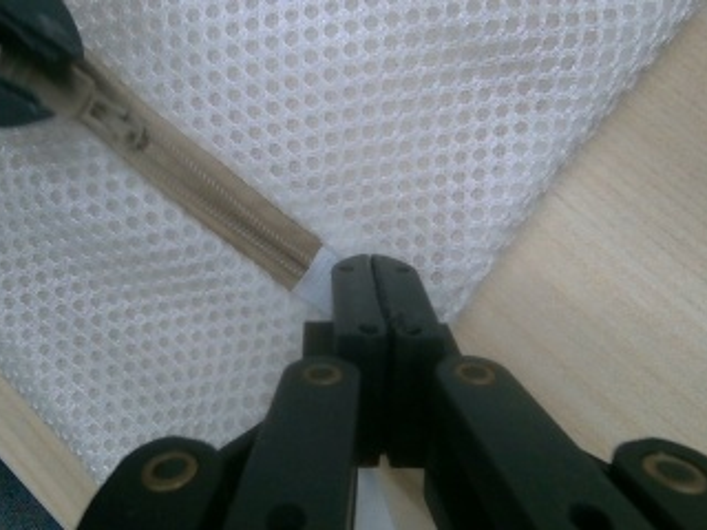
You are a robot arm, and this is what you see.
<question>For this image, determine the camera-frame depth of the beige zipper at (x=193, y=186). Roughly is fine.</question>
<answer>4 inches</answer>
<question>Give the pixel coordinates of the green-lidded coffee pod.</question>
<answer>no green-lidded coffee pod visible</answer>
